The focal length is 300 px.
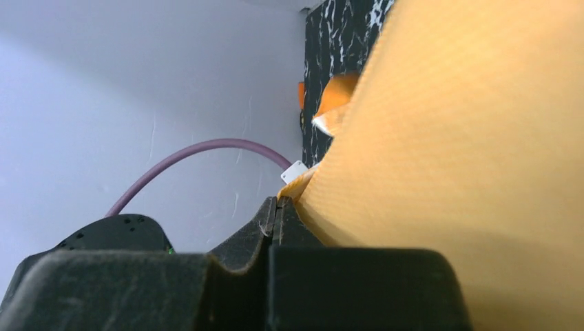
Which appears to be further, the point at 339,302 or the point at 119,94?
the point at 119,94

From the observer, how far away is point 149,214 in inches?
25.07

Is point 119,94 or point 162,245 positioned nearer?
point 162,245

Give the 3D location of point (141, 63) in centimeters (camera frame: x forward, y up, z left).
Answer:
(61.1, 21.7, 31.1)

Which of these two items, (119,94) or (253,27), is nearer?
(119,94)

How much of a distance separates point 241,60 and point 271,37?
9.9 cm

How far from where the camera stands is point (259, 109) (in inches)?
28.56

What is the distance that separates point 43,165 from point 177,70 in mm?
312

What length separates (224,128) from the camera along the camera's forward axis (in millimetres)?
692

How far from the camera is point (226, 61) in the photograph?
0.684m

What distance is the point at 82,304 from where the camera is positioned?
0.030 metres

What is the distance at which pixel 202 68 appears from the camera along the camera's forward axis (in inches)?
26.08

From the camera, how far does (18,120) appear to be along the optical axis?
0.533 metres

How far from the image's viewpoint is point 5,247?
53.5cm

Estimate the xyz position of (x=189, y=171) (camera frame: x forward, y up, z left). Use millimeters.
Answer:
(666, -6, 230)

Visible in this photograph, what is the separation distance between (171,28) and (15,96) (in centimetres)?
31.0

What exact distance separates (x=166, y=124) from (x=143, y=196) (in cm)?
16.0

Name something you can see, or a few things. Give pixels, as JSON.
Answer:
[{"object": "small white tag", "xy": [294, 172]}]
